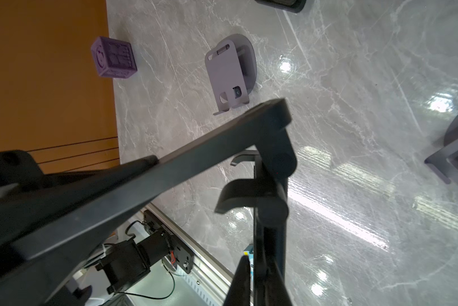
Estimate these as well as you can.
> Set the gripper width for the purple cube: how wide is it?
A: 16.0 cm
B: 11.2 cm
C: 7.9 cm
C
